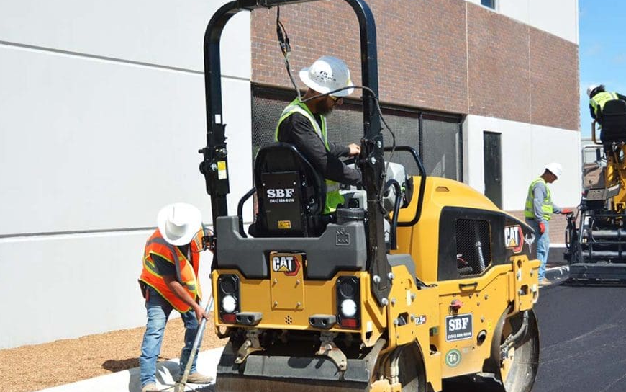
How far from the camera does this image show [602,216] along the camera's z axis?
1350cm

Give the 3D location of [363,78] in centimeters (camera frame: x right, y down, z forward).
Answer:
(28, -64, 487)

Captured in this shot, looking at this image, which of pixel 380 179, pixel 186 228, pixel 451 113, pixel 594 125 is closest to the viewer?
pixel 380 179

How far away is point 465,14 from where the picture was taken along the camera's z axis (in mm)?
17309

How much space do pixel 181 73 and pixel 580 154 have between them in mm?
14626

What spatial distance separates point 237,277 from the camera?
17.0ft

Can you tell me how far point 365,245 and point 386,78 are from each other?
10.3 meters

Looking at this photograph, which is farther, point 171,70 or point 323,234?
point 171,70

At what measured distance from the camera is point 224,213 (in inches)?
221

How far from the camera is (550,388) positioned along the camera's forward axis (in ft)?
22.5

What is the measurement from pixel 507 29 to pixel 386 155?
23.7 feet

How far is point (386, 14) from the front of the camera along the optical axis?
49.1 feet

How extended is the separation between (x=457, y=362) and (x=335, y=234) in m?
1.45

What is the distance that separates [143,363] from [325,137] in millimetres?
2492

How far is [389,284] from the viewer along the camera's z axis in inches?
191

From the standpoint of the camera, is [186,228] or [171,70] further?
[171,70]

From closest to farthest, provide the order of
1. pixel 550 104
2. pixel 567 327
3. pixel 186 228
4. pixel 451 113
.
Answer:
pixel 186 228
pixel 567 327
pixel 451 113
pixel 550 104

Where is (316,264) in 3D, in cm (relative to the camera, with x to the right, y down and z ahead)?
(2, 38, 489)

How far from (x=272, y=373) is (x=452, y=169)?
12.7 meters

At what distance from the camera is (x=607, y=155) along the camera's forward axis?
14.2 metres

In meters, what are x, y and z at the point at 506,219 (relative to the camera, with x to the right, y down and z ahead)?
(1.38, 0.17, 6.34)

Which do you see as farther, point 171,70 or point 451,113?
point 451,113

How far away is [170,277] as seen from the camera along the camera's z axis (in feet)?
22.0
